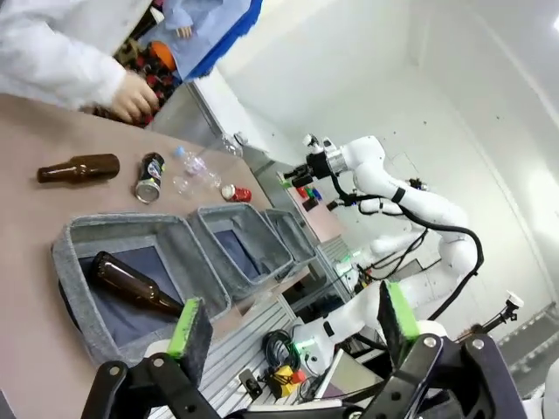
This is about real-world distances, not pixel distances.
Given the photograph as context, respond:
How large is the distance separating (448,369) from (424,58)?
12.804 ft

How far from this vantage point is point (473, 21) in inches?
81.20

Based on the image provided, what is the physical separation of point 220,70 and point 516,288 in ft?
12.73

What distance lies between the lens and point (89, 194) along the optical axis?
21.03 inches

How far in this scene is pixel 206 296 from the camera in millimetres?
610

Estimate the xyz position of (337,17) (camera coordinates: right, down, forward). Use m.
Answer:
(0.494, -1.713, 2.368)

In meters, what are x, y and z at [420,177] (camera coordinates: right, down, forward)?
(1.582, -0.413, 3.340)

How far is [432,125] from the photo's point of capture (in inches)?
129.72

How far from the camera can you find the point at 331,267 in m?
2.15

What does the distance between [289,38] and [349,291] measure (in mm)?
2074

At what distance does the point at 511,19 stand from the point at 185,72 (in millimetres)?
2490

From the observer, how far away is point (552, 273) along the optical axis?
2.68 m

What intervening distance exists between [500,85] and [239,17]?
2569 millimetres

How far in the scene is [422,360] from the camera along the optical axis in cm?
8.2

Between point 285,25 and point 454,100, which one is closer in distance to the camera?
point 285,25

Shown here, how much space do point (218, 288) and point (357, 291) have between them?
6.175ft

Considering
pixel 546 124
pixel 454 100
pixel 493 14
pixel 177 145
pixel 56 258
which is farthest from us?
pixel 454 100

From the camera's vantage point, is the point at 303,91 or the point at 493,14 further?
the point at 303,91

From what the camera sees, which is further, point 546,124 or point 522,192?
point 522,192

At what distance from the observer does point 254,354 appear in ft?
2.94

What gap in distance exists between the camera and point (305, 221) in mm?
2113

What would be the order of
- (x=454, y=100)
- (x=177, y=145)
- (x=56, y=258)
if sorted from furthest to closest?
(x=454, y=100) > (x=177, y=145) > (x=56, y=258)

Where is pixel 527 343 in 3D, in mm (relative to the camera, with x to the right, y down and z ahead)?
(2793, 1465, 2573)
